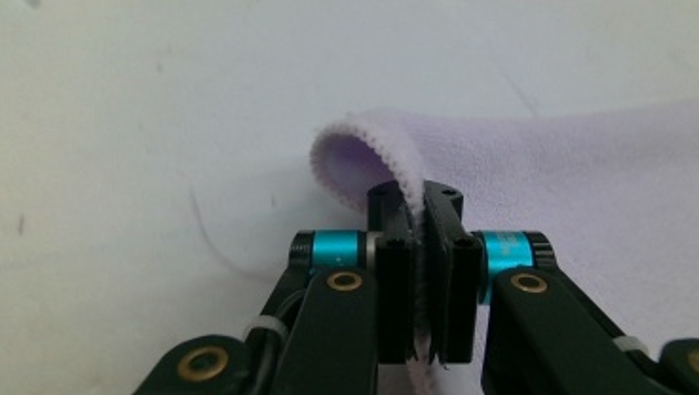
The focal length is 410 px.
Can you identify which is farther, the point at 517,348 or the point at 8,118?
the point at 8,118

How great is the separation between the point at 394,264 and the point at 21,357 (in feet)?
0.29

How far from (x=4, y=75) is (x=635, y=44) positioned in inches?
12.00

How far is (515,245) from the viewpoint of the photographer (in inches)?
3.14

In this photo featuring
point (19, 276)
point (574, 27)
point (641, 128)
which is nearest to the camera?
point (19, 276)

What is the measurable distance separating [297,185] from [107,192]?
5.5 cm

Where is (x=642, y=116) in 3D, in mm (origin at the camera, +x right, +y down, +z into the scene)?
(140, -39, 188)

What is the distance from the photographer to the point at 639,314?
13.1 cm

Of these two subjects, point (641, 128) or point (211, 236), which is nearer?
point (211, 236)

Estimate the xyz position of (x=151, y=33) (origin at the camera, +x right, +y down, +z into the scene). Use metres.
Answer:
(-0.078, -0.065, 0.165)

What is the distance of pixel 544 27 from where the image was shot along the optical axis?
8.95 inches

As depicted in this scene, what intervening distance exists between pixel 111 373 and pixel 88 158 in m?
0.07

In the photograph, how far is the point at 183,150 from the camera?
136mm

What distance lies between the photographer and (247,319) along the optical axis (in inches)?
4.30

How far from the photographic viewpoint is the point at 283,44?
6.94 inches

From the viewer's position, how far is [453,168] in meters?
0.15

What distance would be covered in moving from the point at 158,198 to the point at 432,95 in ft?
0.37

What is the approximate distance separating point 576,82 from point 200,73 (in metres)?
0.18

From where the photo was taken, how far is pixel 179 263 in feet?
0.38

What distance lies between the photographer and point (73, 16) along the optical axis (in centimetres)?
16.3

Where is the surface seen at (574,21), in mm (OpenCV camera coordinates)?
(135, -105, 238)

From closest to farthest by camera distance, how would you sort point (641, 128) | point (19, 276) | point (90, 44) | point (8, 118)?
point (19, 276) → point (8, 118) → point (90, 44) → point (641, 128)
